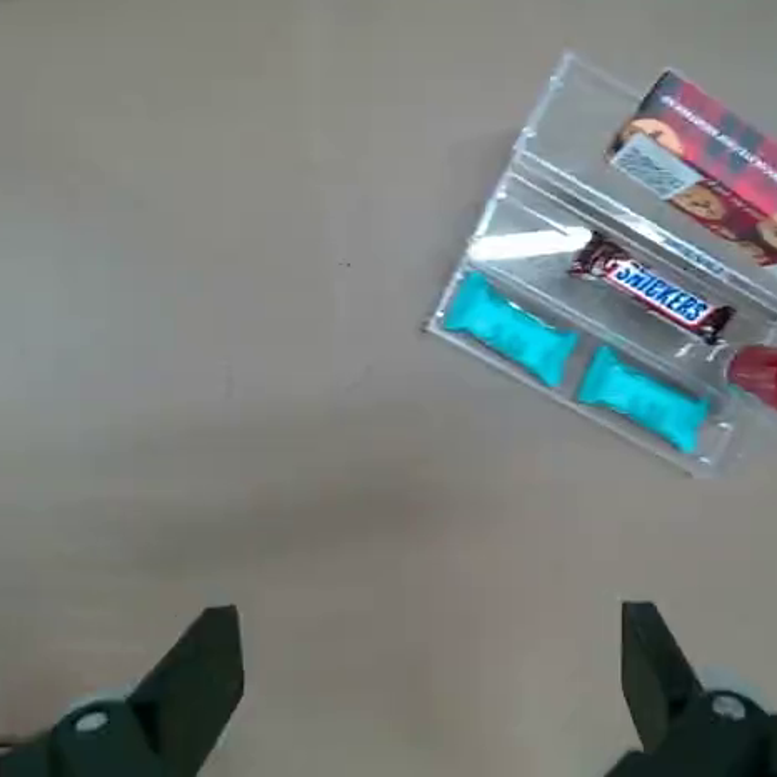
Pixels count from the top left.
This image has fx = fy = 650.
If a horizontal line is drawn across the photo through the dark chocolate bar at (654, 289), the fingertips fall below it.
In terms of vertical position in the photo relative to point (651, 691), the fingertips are further up.
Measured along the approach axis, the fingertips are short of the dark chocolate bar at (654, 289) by 393 millimetres.
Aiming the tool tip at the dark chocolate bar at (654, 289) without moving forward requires 158 millimetres right and 85 millimetres up.
